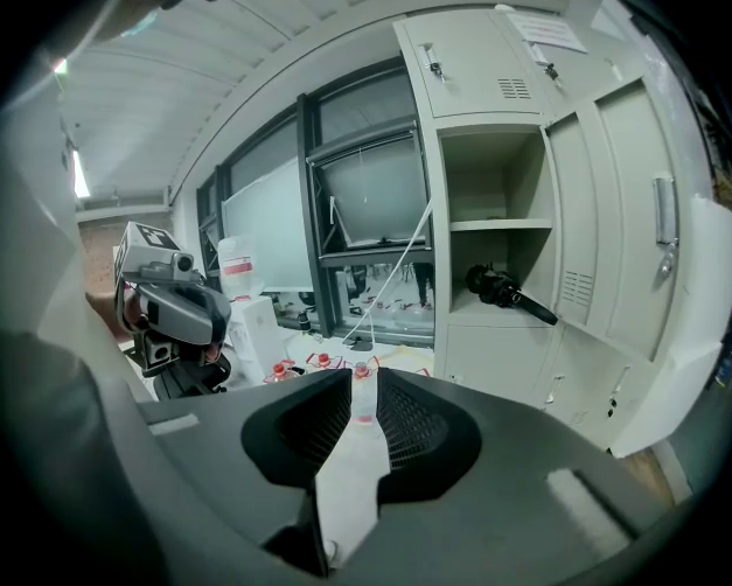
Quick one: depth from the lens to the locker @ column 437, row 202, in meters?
0.330 m.
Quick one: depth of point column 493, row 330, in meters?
0.354 m.
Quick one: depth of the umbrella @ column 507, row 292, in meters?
0.348 m.
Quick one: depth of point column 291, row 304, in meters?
1.745 m.
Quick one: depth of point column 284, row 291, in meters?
1.704 m.
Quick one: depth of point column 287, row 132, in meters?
1.277 m.
